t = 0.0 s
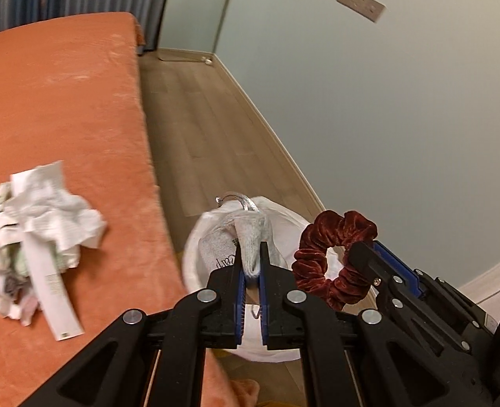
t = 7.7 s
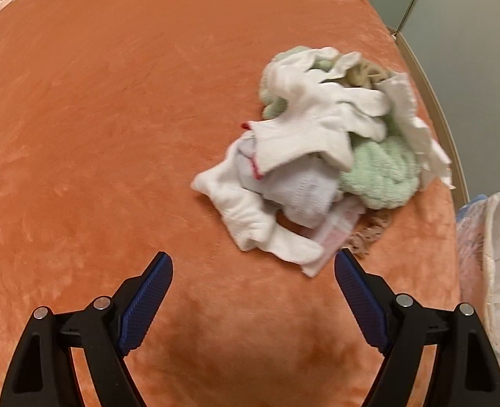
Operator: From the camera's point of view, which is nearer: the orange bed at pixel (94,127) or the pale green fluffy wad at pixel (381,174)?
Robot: The pale green fluffy wad.
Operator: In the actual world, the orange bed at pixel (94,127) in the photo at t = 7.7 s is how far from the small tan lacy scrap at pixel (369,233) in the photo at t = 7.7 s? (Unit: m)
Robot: ~0.278 m.
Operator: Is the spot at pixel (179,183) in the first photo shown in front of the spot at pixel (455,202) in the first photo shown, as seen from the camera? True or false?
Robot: False.
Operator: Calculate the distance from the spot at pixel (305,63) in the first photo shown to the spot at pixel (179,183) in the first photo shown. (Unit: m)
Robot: ~0.818 m.
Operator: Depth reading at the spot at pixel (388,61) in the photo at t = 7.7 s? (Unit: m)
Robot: ~0.317 m.
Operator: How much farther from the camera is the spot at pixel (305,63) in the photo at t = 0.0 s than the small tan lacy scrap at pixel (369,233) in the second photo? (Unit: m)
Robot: 0.810 m.
